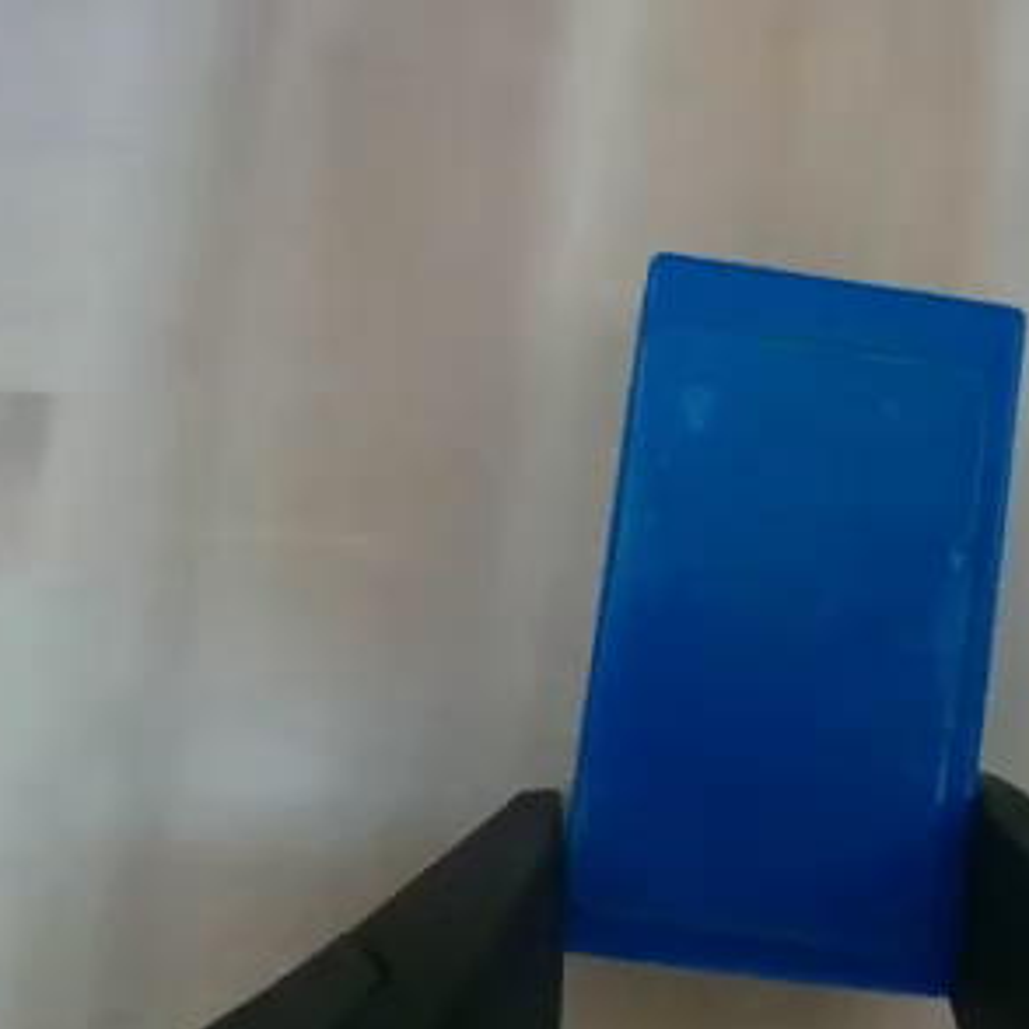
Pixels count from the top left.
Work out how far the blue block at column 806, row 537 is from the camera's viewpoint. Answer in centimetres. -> 10
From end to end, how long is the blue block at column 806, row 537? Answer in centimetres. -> 6
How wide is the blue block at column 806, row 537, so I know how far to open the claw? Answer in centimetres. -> 3
